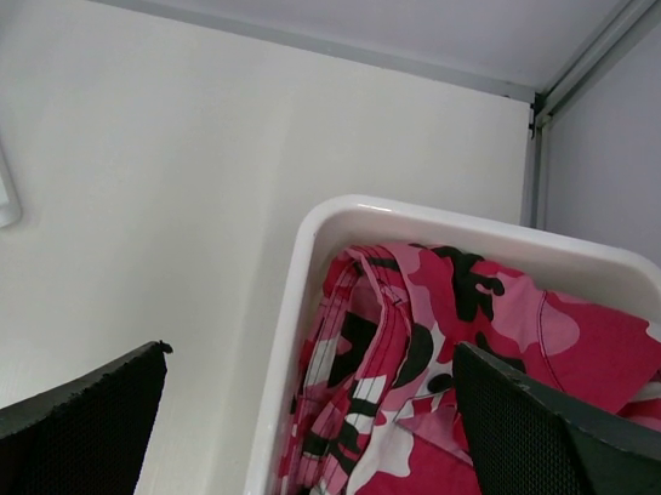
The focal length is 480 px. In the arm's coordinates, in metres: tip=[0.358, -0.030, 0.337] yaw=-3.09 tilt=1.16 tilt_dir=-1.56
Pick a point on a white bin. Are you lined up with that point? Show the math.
White bin: pixel (617, 278)
Where the gripper would land if lowered vertically: (284, 386)
Offset right in the picture ≈ 0.247 m
Offset up in the picture ≈ 0.081 m
Picture right, in the arm's axes = (cos(yaw), sin(yaw)) = (cos(-3.09), sin(-3.09)) = (-0.999, -0.052)
Picture up, in the arm's axes = (-sin(yaw), cos(yaw)) = (0.052, -0.999)
Move = offset right × picture right + offset up × picture up = 0.247 × (-0.999, -0.052) + 0.081 × (0.052, -0.999) = (-0.243, -0.094) m
Target = tip + move = (0.358, -0.030) + (-0.243, -0.094) = (0.115, -0.124) m
Length of the move = √((-0.243)² + (-0.094)²) = 0.261 m
Lined up (within 0.02 m)? 0.261 ≥ 0.02, so no
